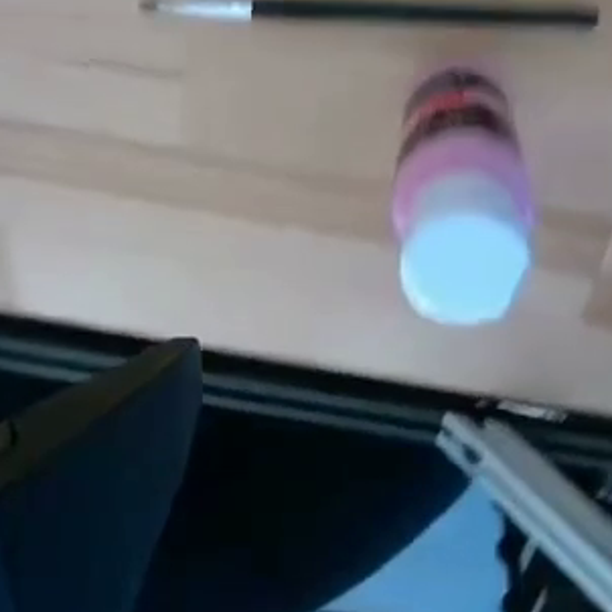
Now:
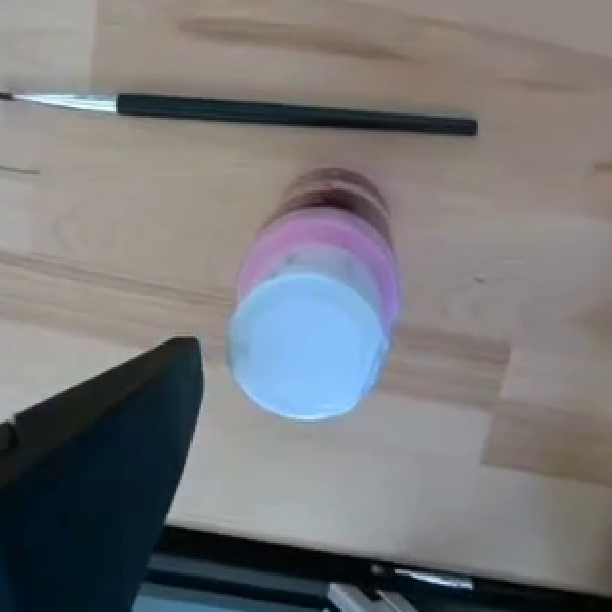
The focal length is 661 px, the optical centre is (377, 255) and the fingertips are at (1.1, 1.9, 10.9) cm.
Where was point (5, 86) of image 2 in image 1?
out of view
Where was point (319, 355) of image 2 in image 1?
[474, 278]
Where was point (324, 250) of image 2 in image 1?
[474, 182]
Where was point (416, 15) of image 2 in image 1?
out of view
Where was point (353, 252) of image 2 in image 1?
[497, 179]
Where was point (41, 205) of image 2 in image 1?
[185, 104]
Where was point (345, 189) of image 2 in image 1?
[476, 100]
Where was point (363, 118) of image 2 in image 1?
[487, 14]
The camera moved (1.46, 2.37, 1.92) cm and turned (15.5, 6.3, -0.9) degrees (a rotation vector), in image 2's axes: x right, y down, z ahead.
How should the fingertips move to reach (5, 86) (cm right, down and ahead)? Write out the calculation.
Same point in image 1: out of view, so can't triangulate
Estimated depth ≈ 19.4 cm
Right of the camera ≈ -11.1 cm
Down from the camera ≈ -5.0 cm
From the fingertips = (right, down, depth) - fingertips = (-11.1, -5.0, 19.4) - (1.1, 1.9, 10.9) = (-12.2, -6.9, 8.5) cm
Would the fingertips close on that exact spot? no
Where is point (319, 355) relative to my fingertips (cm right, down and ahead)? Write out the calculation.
Same point in image 1: (474, 278)
Lens distortion: small
Corrected for the turn = (474, 278) rotated by (-15.5, -6.3, 0.9) degrees = (401, 463)
Disparity in y = 463 - 355 = 108 px
Pixels from centre = 463 - 255 = 208 px
Depth = (focal length · move down - pixels from centre · move ahead) / disparity = (661 · 2.37 - 208 · 1.92) / 108 = (1566.57 - 399.36) / 108 = 1167.21 / 108 = 10.8 cm
Right of the camera = (x - centre x) · depth / focal length = (319 - 377) · 10.8 / 661 = -0.9 cm
Down from the camera = (y - centre y) · depth / focal length = (355 - 255) · 10.8 / 661 = 1.6 cm
From the fingertips = (right, down, depth) - fingertips = (-0.9, 1.6, 10.8) - (1.1, 1.9, 10.9) = (-2.0, -0.3, -0.1) cm
Would the fingertips close on that exact spot? maybe
